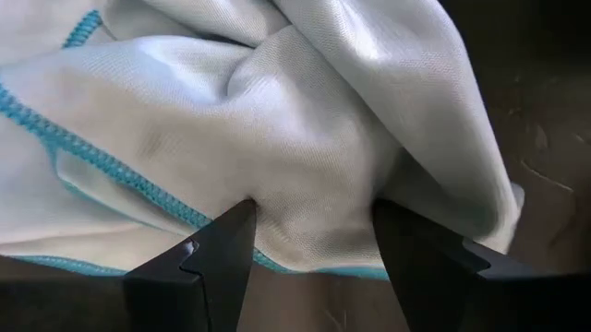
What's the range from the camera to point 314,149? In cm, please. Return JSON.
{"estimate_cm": 9.3}
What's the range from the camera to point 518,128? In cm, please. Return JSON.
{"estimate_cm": 12.1}
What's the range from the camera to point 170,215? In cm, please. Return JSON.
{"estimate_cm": 11.6}
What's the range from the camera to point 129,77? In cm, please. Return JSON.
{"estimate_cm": 9.1}
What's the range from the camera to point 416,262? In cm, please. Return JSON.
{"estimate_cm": 7.8}
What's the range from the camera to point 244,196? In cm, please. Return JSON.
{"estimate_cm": 10.7}
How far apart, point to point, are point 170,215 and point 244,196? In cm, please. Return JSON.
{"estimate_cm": 3.3}
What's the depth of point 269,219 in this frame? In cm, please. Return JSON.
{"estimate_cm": 10.9}
